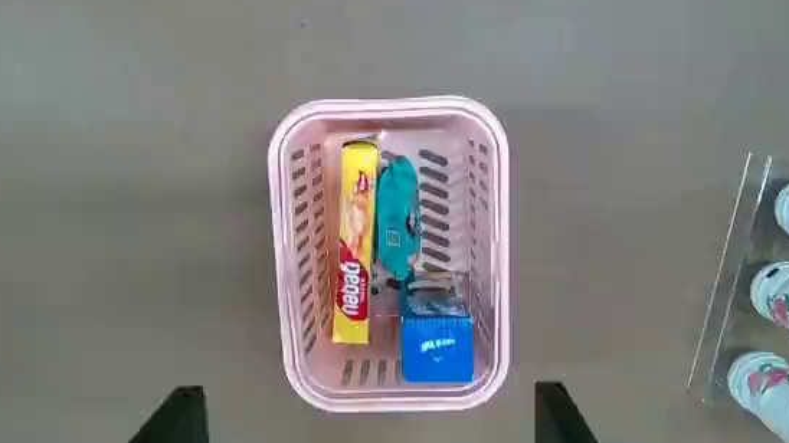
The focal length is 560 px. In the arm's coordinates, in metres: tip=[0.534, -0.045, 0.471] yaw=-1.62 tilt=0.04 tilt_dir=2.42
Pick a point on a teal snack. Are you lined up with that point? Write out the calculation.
Teal snack: at (396, 193)
Where the gripper would land: (410, 184)
Offset right in the image ≈ -0.015 m
Offset up in the image ≈ -0.009 m
Image right, in the arm's axes = (cos(yaw), sin(yaw)) = (cos(-1.62), sin(-1.62)) = (-0.049, -0.999)
Image up, in the arm's axes = (-sin(yaw), cos(yaw)) = (0.999, -0.049)
Move = offset right × image right + offset up × image up = -0.015 × (-0.049, -0.999) + (-0.009) × (0.999, -0.049) = (-0.008, 0.015) m
Goal = tip + move = (0.534, -0.045) + (-0.008, 0.015) = (0.526, -0.030) m
Length of the move = √((-0.008)² + 0.015²) = 0.017 m
Lined up (within 0.02 m)? 0.017 < 0.02, so yes
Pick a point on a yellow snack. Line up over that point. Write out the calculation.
Yellow snack: at (357, 154)
Where the gripper would land: (410, 184)
Offset right in the image ≈ -0.048 m
Offset up in the image ≈ 0.035 m
Image right, in the arm's axes = (cos(yaw), sin(yaw)) = (cos(-1.62), sin(-1.62)) = (-0.049, -0.999)
Image up, in the arm's axes = (-sin(yaw), cos(yaw)) = (0.999, -0.049)
Move = offset right × image right + offset up × image up = -0.048 × (-0.049, -0.999) + 0.035 × (0.999, -0.049) = (0.037, 0.046) m
Goal = tip + move = (0.534, -0.045) + (0.037, 0.046) = (0.571, 0.001) m
Length of the move = √(0.037² + 0.046²) = 0.059 m
Lined up before the move (within 0.02 m)? 0.059 ≥ 0.02, so no
